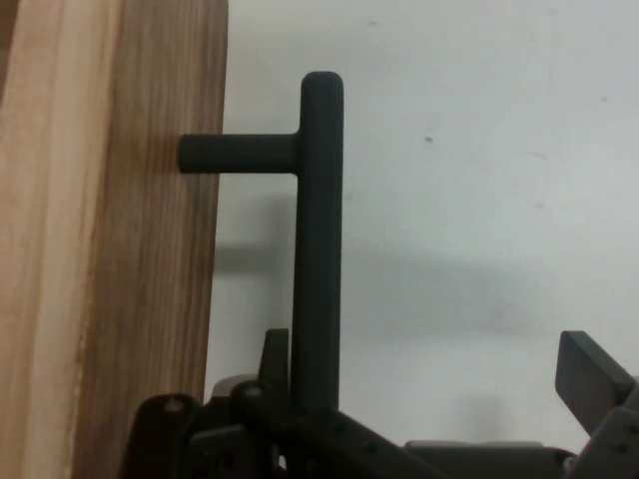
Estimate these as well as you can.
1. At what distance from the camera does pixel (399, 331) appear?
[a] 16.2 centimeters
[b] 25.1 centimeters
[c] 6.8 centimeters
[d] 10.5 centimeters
[b]
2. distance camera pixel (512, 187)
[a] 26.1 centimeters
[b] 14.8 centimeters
[a]
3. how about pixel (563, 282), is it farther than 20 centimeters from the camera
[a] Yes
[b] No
[a]
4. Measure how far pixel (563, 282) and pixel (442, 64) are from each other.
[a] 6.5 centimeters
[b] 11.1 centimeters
[b]
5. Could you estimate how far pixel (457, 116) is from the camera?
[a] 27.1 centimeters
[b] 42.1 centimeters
[a]
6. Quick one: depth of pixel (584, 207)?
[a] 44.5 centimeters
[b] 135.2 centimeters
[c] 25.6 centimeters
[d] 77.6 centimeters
[c]
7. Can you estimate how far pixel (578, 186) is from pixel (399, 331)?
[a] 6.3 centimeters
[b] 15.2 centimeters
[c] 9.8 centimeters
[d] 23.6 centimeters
[c]
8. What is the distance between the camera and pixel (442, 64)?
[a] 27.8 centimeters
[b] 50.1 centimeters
[a]
